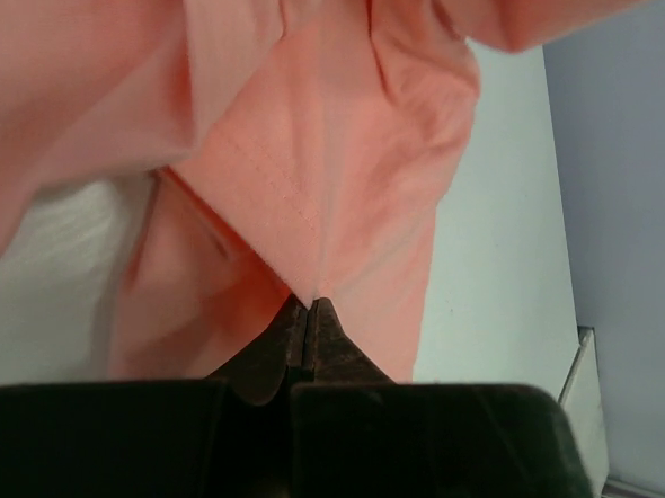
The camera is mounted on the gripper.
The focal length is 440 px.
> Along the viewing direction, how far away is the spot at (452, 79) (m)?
Around 0.23 m
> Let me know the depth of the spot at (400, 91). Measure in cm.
Around 22 cm
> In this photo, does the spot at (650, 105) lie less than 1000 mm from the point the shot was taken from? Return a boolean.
True
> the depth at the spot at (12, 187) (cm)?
Around 10 cm
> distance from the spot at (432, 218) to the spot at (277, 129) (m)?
Around 0.12 m
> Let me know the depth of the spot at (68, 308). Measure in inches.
Around 5 in
